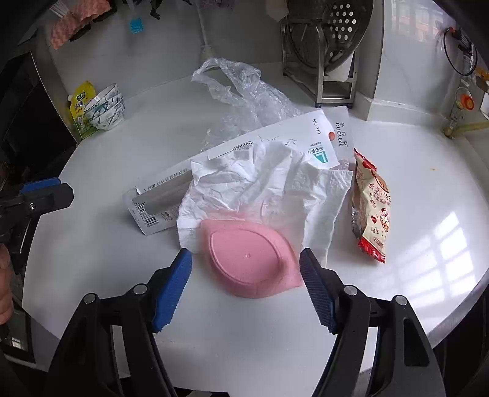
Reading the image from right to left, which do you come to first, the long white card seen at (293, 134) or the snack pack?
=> The snack pack
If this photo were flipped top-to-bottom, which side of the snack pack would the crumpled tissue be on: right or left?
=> Left
